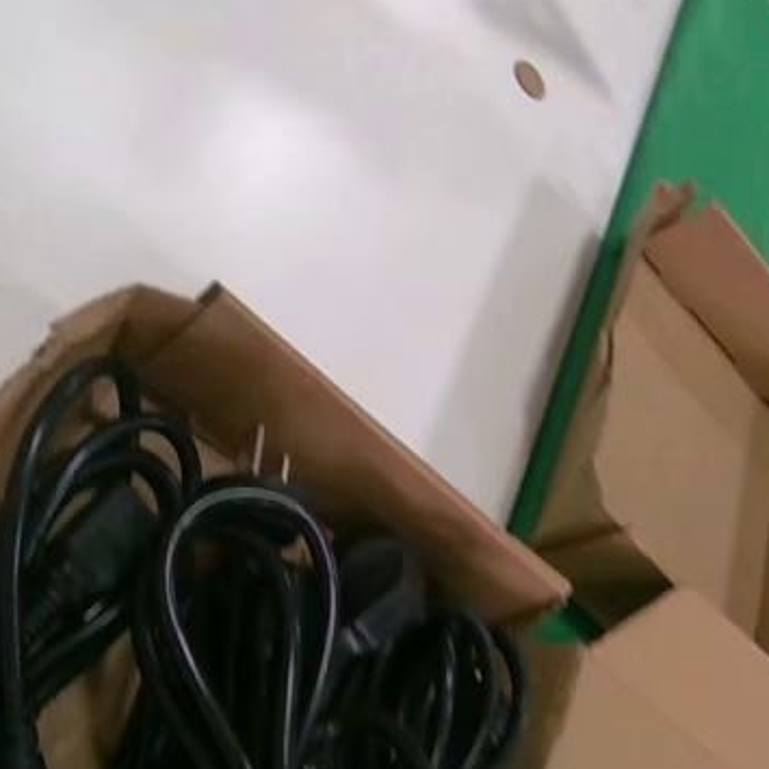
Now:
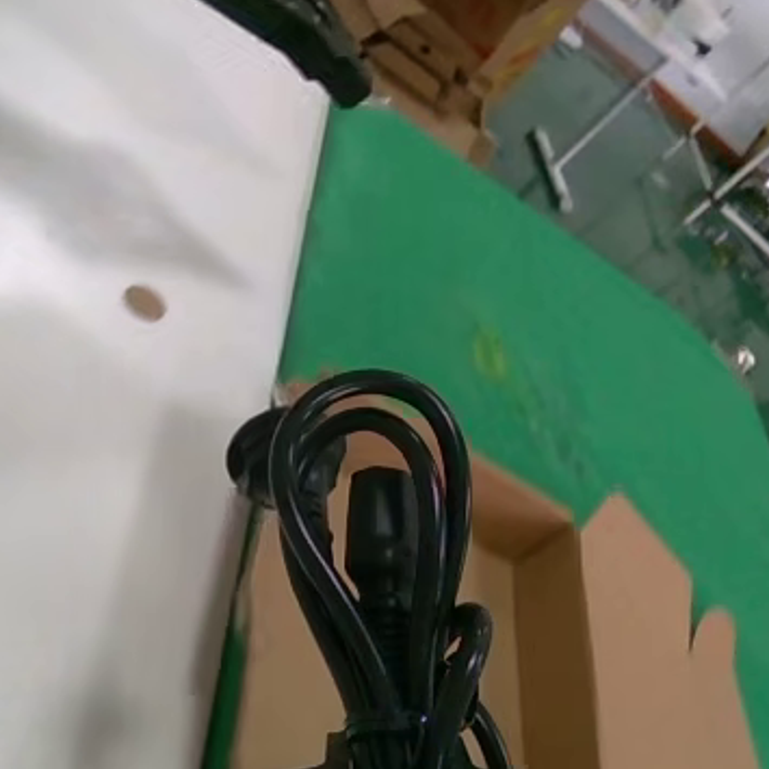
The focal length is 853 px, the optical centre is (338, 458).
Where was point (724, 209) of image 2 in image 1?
out of view
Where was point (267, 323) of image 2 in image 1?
[620, 137]
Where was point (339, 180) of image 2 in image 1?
[698, 28]
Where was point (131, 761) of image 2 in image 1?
[475, 449]
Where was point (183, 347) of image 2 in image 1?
[553, 131]
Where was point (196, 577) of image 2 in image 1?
[539, 327]
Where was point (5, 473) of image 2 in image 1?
[414, 181]
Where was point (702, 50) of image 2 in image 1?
out of view
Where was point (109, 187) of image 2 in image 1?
out of view
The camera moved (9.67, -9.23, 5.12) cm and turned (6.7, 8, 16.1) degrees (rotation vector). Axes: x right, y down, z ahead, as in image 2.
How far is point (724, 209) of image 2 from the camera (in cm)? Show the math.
In image 1: out of view, so can't triangulate
Estimated depth ~ 448.2 cm
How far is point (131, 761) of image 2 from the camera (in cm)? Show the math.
In image 1: (475, 449)
Lens distortion: small
Corrected for the turn = (475, 449) rotated by (-6.7, -8, -16.1) degrees = (363, 527)
Shift in y = 527 - 761 = -234 px
Pixels from centre = 527 - 458 = 69 px
Depth = (focal length * move down - pixels from centre * move ahead) / shift = (853 * (-9.23) - 69 * 5.12) / (-234) = (-7873.19 - 353.28) / (-234) = -8226.47 / (-234) = 35.2 cm
